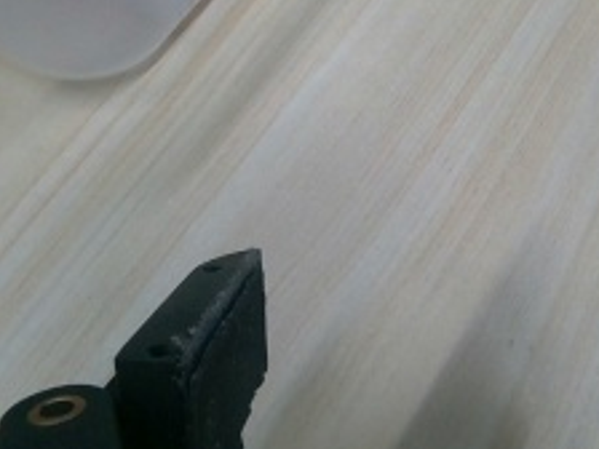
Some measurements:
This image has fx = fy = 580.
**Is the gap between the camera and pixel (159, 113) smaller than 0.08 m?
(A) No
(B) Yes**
(A) No

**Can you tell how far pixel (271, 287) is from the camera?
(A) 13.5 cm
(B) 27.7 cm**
(A) 13.5 cm

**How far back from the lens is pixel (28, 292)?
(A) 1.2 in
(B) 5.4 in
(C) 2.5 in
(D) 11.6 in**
(B) 5.4 in

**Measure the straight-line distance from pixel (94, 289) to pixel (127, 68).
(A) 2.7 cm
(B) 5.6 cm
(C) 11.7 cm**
(B) 5.6 cm

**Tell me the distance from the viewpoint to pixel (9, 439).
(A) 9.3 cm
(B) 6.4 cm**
(B) 6.4 cm

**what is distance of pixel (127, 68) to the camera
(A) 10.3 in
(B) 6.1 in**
(B) 6.1 in

